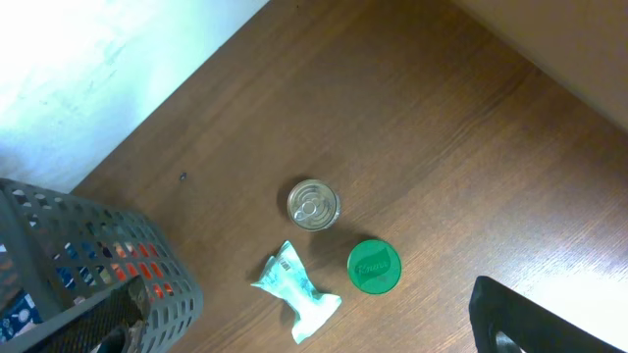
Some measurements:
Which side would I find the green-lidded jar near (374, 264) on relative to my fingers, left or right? right
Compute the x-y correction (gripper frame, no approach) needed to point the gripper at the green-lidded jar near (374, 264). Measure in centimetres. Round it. right: 8, down: 19
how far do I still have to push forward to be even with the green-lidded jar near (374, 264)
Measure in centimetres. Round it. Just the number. 24
